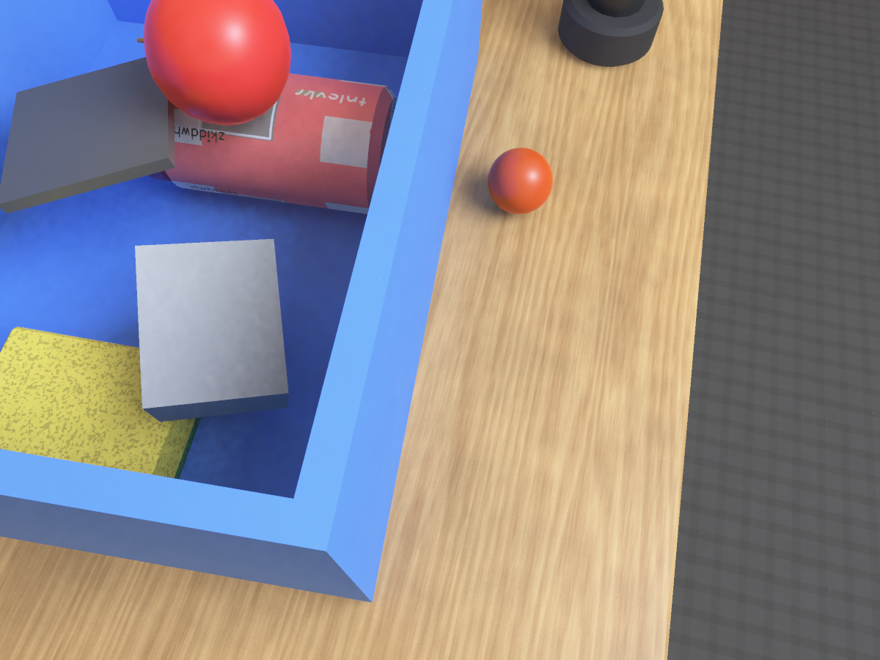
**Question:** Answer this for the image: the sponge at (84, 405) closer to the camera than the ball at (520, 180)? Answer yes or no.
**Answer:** yes

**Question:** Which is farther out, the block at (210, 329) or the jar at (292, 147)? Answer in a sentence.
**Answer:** Of the block at (210, 329) and the jar at (292, 147), the camera is farther from the jar.

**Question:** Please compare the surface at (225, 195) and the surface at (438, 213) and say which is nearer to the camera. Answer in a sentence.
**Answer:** The nearer to the camera, of the surface at (225, 195) and the surface at (438, 213), is the surface at (438, 213).

